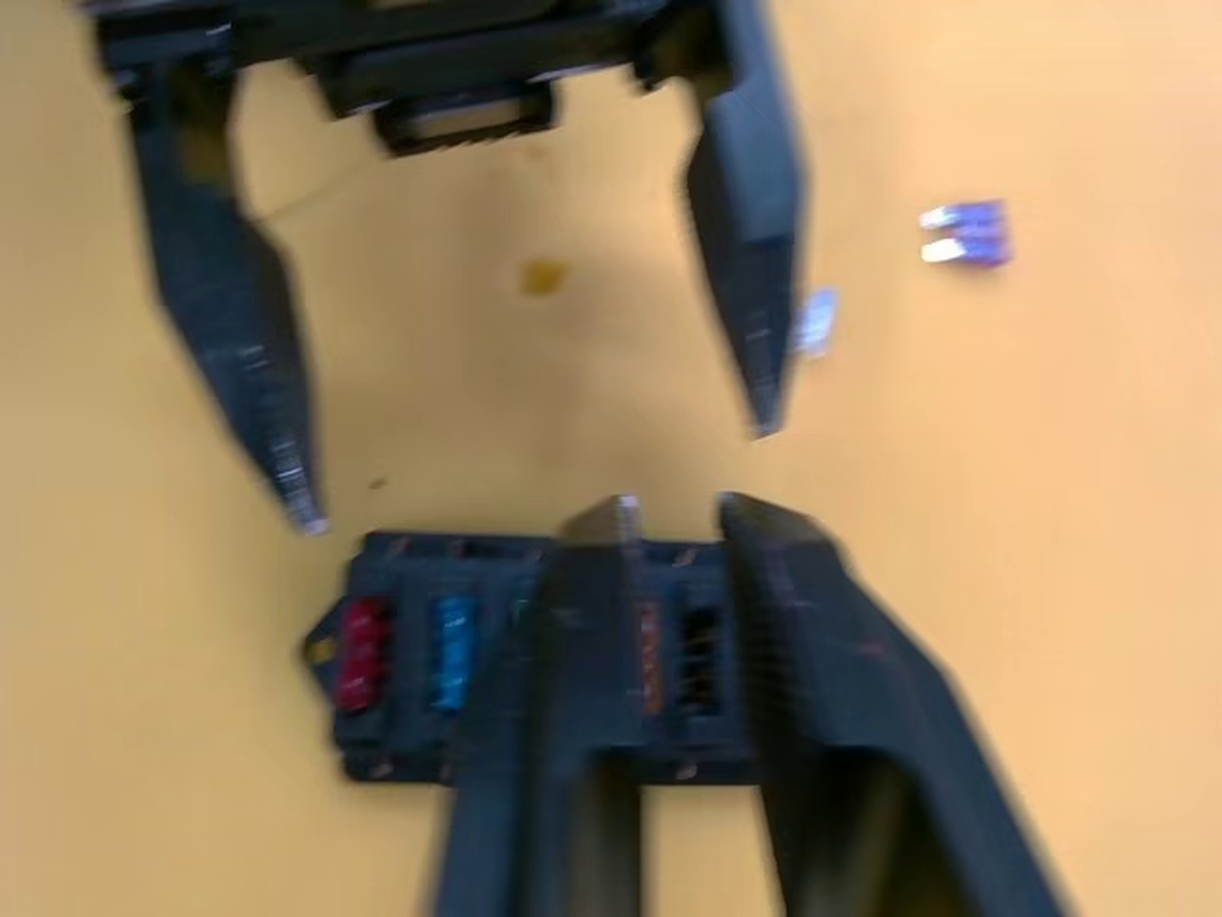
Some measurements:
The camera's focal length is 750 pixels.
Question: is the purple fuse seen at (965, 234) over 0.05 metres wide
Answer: Nope.

